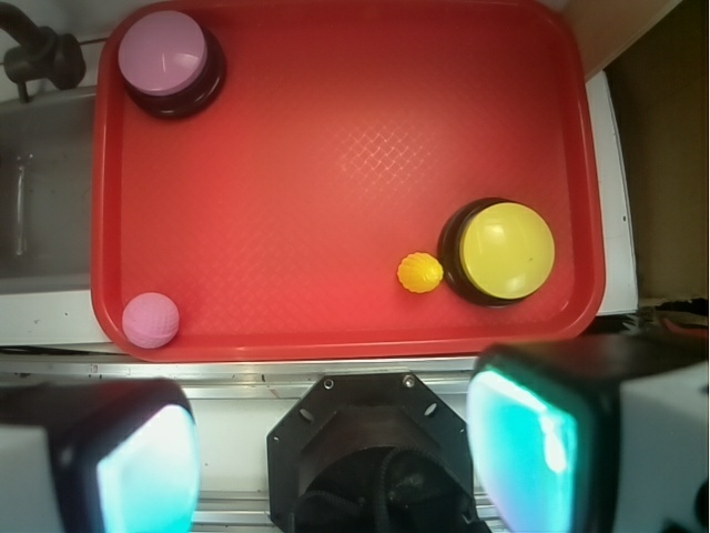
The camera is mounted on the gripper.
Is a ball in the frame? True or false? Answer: True
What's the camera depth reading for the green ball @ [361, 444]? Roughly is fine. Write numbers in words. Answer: Not in view
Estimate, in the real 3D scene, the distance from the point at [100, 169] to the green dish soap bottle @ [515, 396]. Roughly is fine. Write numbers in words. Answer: Not in this picture
